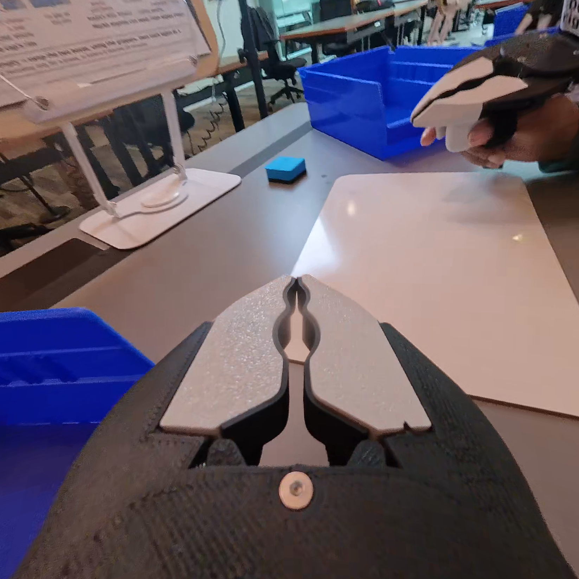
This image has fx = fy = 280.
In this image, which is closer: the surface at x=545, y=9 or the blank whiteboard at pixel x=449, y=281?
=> It looks like the blank whiteboard at pixel x=449, y=281 is nearer.
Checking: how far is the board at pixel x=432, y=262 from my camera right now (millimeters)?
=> Approximately 264 millimeters.
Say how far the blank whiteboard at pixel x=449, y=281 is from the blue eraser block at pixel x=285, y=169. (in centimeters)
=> Around 29.9 centimeters, point to point.
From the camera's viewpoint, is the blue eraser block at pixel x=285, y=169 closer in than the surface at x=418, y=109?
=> no
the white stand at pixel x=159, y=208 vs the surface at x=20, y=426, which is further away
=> The white stand at pixel x=159, y=208 is more distant.
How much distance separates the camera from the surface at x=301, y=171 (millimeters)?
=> Close to 453 millimeters.
